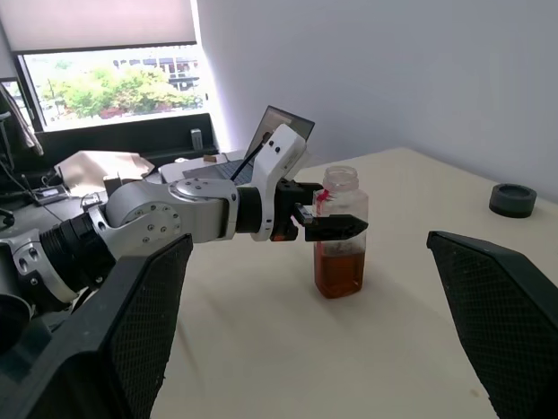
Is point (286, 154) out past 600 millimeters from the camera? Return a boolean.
false
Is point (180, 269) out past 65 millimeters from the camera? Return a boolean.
true
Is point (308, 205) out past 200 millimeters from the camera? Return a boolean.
true
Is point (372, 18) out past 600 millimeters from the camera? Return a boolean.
true
